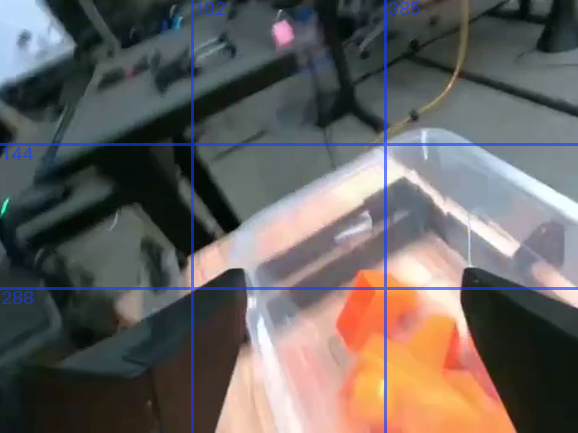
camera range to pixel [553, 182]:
1.5 m
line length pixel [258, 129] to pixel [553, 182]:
2.0 m
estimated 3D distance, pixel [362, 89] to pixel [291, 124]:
0.6 m
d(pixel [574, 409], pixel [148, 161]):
0.7 m
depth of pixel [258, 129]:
2.9 m
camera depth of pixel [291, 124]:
2.8 m
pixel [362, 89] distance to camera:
2.8 m
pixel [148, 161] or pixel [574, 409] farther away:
pixel [148, 161]
